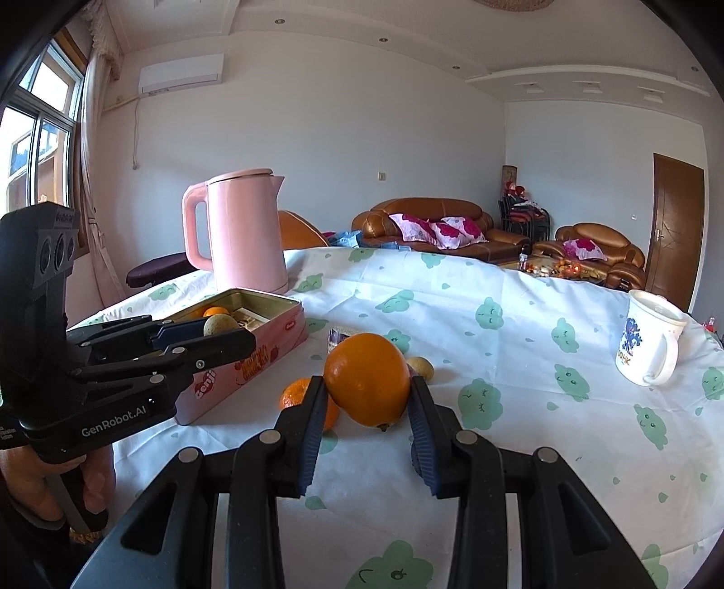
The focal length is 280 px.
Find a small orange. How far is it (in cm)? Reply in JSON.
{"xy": [365, 371], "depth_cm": 10.4}
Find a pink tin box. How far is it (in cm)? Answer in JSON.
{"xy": [275, 320], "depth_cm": 29.0}
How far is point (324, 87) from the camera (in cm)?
211.5
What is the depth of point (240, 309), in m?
0.403
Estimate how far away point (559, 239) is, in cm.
302.9
